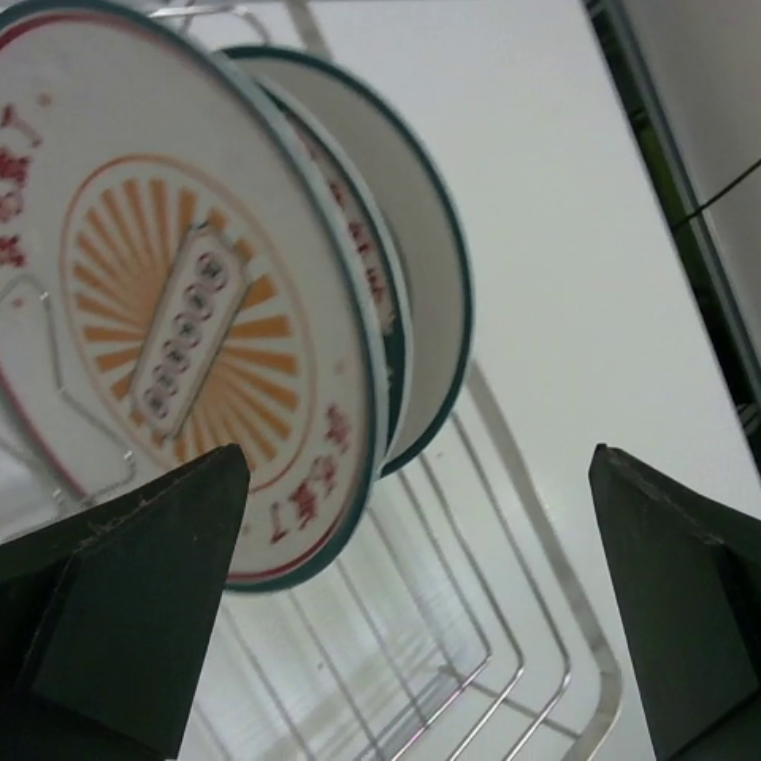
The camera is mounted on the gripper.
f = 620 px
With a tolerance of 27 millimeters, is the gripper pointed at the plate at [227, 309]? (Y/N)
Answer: N
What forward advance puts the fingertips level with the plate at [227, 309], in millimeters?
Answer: 51
